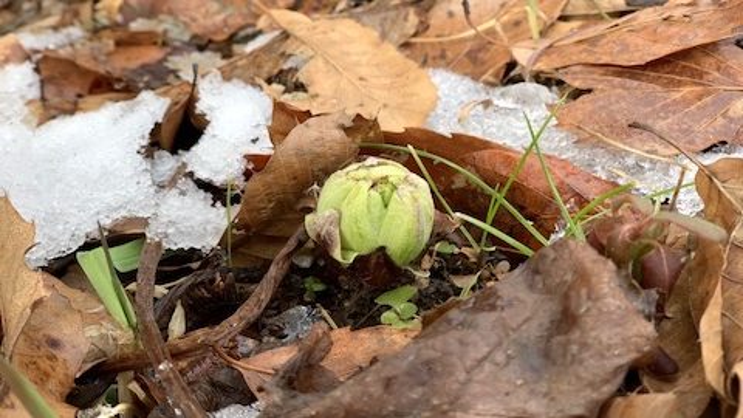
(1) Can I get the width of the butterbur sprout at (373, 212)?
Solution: 3.7 cm
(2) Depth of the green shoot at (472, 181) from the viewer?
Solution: 50.2 cm
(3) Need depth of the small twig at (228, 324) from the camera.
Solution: 45.9 cm
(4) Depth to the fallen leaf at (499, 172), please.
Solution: 50.7 cm
